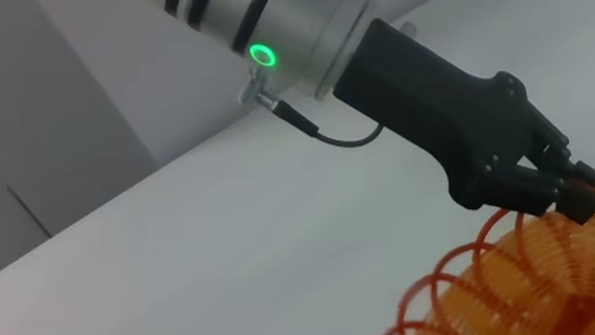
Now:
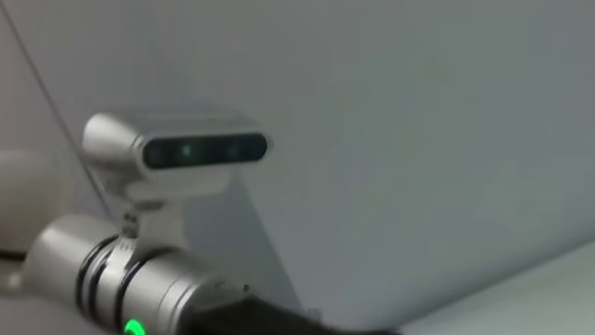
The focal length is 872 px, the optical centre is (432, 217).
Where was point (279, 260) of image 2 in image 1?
[94, 83]
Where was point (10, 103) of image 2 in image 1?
out of view
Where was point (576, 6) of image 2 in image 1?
out of view
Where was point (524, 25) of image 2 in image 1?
out of view
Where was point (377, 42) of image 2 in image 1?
out of view
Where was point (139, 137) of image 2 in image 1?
out of view
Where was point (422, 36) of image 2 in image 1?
out of view
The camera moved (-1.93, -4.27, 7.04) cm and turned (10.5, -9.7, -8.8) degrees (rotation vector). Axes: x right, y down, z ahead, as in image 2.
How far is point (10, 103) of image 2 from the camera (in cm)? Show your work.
Same point in image 1: out of view, so can't triangulate
Depth by eye ≈ 73.4 cm
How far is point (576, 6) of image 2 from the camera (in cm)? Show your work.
Same point in image 1: out of view, so can't triangulate
Depth by eye ≈ 79.7 cm
